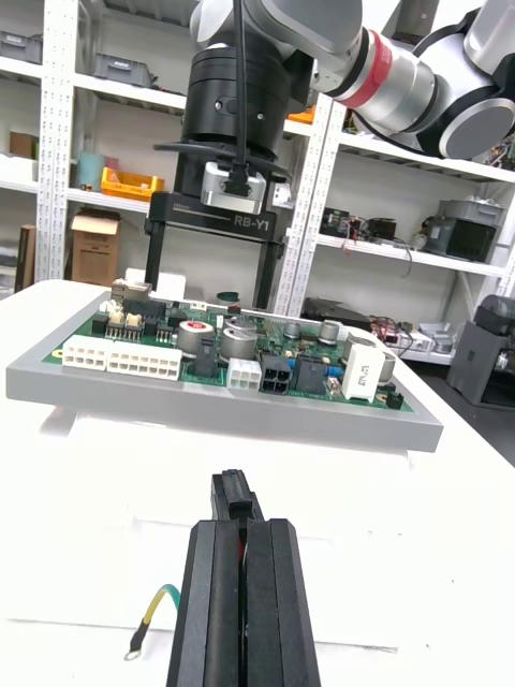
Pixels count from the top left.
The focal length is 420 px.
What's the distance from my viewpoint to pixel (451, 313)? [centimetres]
316.0 centimetres
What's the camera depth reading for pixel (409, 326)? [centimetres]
307.4 centimetres
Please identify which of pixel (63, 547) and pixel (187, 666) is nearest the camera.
Pixel (187, 666)
